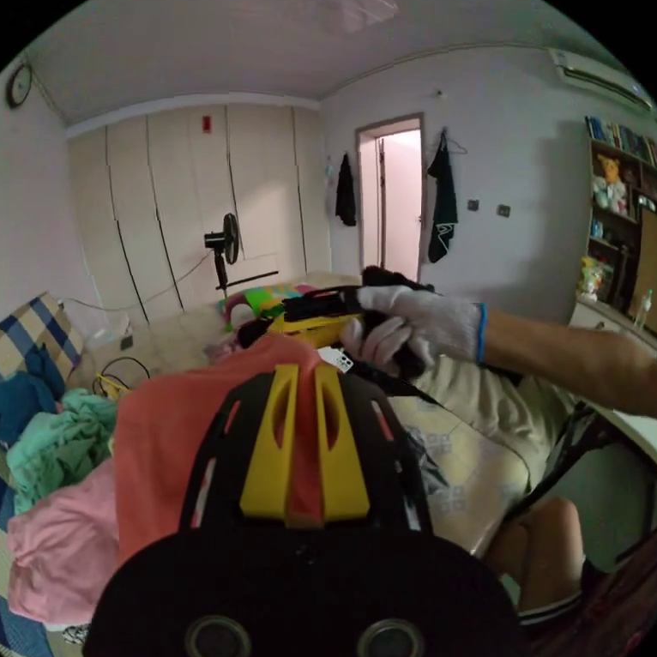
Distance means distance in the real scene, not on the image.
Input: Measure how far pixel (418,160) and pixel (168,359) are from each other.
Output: 268.8 cm.
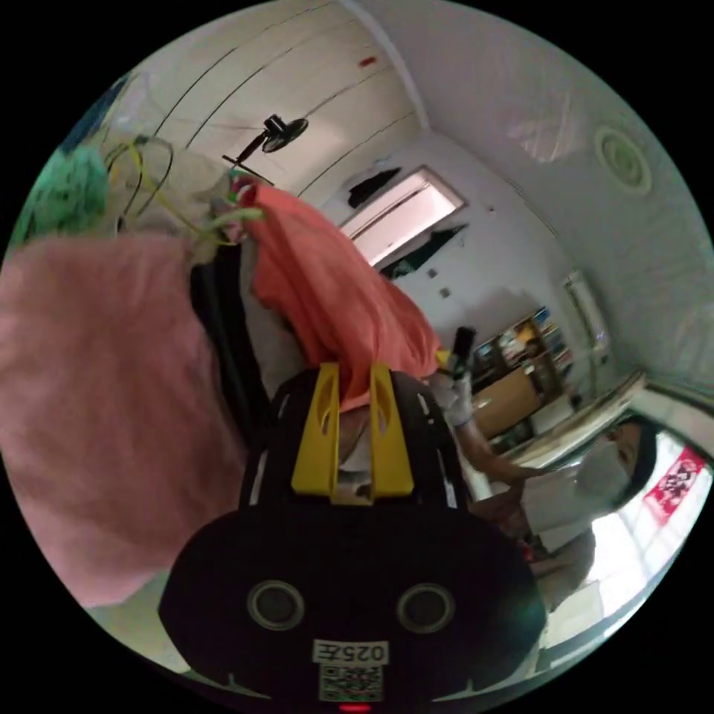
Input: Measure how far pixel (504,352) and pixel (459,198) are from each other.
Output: 194.8 cm.
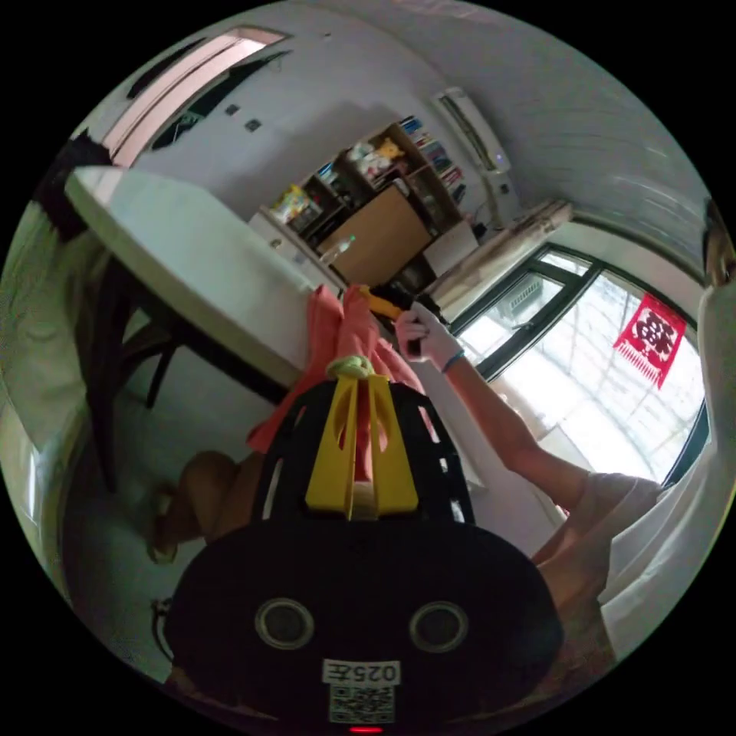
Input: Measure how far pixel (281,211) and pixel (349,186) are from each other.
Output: 53.4 cm.
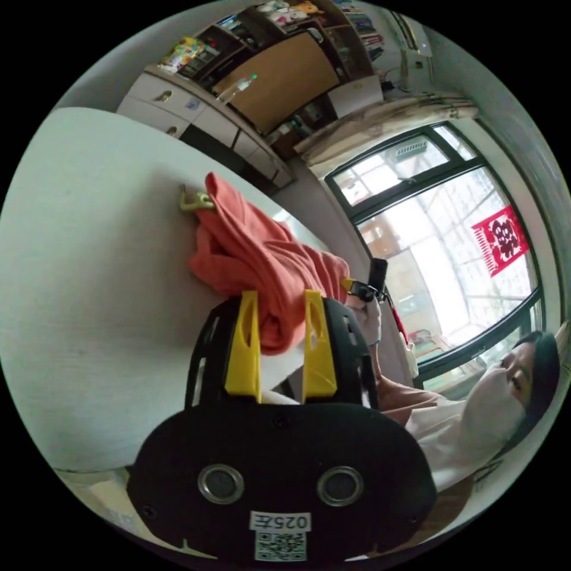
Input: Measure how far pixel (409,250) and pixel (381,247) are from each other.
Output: 24.8 cm.
